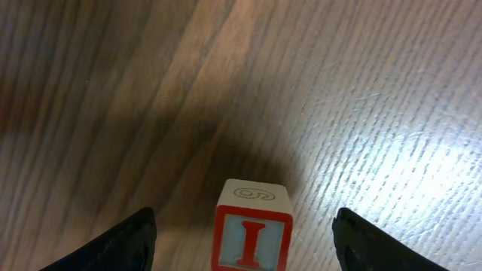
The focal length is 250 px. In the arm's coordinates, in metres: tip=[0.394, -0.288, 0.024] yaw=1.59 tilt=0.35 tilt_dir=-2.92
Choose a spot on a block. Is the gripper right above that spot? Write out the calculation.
Block: pixel (253, 220)
Spot straight below the gripper: (240, 222)
Error right in the image ~ 0.006 m
Error up in the image ~ 0.002 m
Image right, in the arm's axes = (cos(yaw), sin(yaw)) = (cos(1.59), sin(1.59)) = (-0.019, 1.000)
Image up, in the arm's axes = (-sin(yaw), cos(yaw)) = (-1.000, -0.019)
Move = error right * image right + error up * image up = 0.006 * (-0.019, 1.000) + 0.002 * (-1.000, -0.019) = (-0.002, 0.006) m
New position = tip + move = (0.394, -0.288) + (-0.002, 0.006) = (0.392, -0.282) m
Length of the move = sqrt((-0.002)**2 + 0.006**2) = 0.006 m
Lined up (within 0.02 m)? 0.006 < 0.02, so yes
